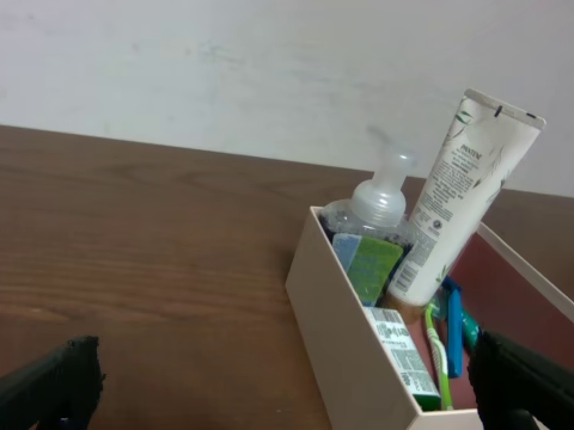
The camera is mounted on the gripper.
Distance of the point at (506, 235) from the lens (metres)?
0.608 m
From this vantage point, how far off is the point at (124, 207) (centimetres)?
42.9 cm
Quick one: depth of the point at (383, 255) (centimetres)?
31.4 cm
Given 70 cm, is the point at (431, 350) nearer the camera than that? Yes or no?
Yes
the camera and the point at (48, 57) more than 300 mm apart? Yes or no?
Yes
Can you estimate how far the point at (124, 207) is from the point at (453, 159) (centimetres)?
33.7 cm
